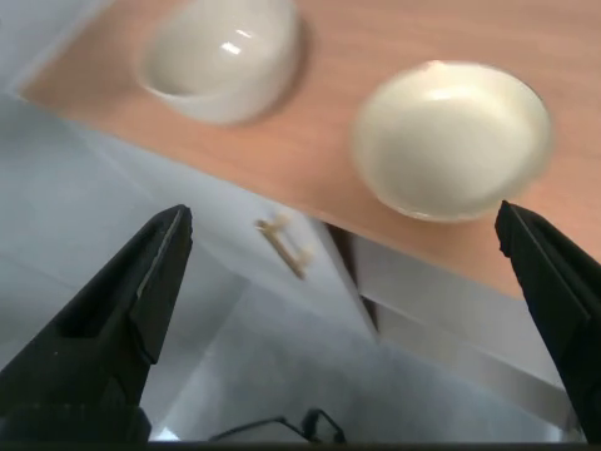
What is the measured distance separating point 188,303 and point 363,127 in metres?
0.783

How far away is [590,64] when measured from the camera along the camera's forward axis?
0.324m

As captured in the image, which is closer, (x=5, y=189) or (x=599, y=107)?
(x=599, y=107)

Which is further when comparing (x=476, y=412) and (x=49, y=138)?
(x=476, y=412)

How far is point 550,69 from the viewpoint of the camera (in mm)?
331

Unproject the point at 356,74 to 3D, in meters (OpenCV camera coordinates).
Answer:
(0.053, -0.144, 0.388)

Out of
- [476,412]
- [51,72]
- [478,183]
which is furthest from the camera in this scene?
[476,412]

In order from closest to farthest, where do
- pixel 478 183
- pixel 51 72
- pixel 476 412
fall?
pixel 478 183, pixel 51 72, pixel 476 412

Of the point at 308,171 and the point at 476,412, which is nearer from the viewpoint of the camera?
the point at 308,171

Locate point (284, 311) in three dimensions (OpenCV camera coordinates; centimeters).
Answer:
(-4.1, 23.2, 111.8)

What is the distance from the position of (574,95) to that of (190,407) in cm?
109.9

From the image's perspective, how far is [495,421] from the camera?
2.819 feet

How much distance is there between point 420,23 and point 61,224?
617 millimetres

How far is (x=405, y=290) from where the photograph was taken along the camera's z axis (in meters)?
0.649

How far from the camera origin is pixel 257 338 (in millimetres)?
1107

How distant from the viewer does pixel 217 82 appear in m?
0.439

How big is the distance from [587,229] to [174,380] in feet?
3.419

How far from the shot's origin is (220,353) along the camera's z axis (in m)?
1.122

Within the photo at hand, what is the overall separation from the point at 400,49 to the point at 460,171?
15.6 cm

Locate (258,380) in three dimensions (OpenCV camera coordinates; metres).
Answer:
(-0.107, 0.398, 1.061)

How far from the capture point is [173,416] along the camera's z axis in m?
1.109

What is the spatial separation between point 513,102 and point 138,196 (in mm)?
658

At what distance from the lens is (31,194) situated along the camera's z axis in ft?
2.069
